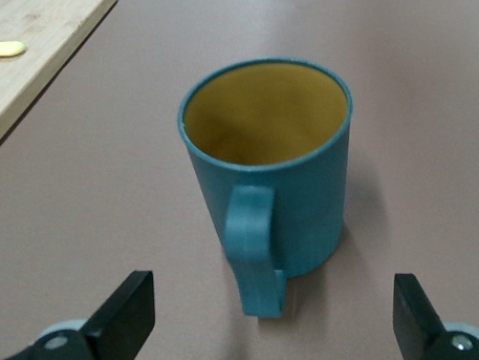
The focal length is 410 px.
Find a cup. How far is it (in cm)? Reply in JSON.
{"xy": [271, 174], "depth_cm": 16.4}
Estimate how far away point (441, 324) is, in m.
0.115
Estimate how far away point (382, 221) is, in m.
0.252
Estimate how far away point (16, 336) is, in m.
0.206
